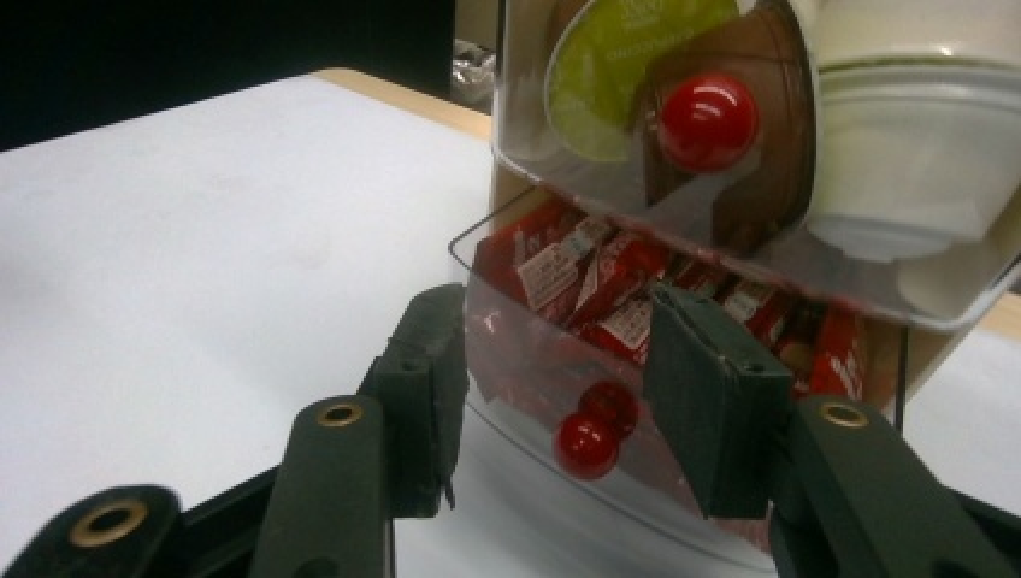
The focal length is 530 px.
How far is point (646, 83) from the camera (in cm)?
12.0
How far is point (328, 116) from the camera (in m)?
0.408
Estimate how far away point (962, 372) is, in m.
0.252
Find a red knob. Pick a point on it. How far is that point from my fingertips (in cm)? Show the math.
Where the fingertips would meet: at (551, 319), depth ~ 11.2 cm
Red knob: at (711, 114), depth ~ 9.1 cm
Forward = object depth - fingertip depth = 9.1 - 11.2 = -2.1 cm
Right of the fingertips ~ 2.6 cm
Down from the fingertips ~ -3.7 cm
Straight-line distance = sqrt(forward**2 + right**2 + down**2) = sqrt((-2.1)**2 + 2.6**2 + (-3.7)**2) = 5.0 cm
